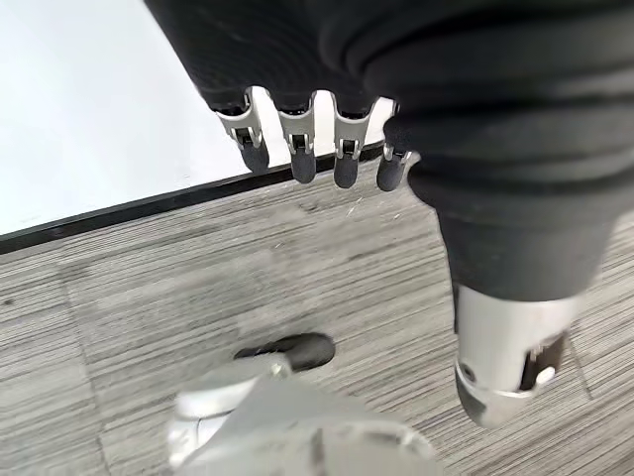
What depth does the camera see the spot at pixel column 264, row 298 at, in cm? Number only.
58.7
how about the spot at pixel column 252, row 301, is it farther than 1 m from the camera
no
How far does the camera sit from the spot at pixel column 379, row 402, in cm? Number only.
59.7
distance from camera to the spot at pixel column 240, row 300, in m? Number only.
0.579
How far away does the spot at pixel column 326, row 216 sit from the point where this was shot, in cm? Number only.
63.1
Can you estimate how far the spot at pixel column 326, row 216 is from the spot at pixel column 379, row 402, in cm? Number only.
37.5
